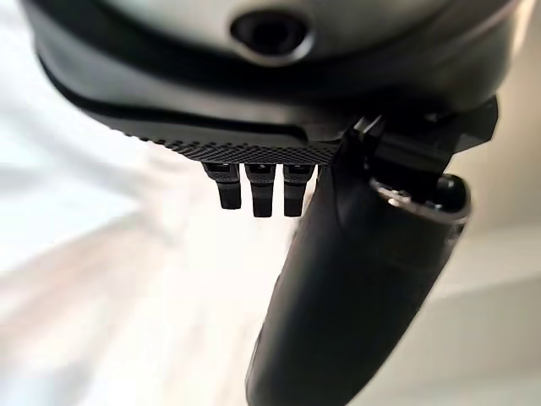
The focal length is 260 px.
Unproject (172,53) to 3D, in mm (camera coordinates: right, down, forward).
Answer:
(-19, -27, 44)

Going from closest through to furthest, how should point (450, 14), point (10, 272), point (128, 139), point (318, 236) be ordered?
point (450, 14), point (318, 236), point (10, 272), point (128, 139)

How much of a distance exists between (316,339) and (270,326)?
0.016 m

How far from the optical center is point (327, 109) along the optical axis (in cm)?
5.3

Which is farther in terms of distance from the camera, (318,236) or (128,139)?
(128,139)

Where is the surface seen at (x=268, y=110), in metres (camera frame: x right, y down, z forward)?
(-0.003, -0.021, 0.053)

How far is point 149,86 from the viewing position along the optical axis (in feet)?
0.160

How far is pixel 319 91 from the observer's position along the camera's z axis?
1.93 inches

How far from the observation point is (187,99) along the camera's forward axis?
0.051 meters

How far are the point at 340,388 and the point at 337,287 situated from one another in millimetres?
32

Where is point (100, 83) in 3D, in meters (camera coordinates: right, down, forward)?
(-0.035, -0.025, 0.049)

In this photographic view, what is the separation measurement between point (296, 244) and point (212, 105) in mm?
40

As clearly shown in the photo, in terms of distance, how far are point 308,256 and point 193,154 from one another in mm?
50

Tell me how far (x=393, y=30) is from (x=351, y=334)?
63mm

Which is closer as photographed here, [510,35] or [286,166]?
[510,35]

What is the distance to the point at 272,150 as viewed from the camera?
0.244 feet

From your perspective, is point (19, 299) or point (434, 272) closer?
point (434, 272)

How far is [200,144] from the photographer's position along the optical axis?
0.233 feet

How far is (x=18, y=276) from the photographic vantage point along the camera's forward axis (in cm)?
12.4

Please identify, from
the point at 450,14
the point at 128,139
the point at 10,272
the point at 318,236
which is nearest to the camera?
the point at 450,14

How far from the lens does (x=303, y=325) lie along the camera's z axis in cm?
6.8

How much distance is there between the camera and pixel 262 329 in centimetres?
8.4
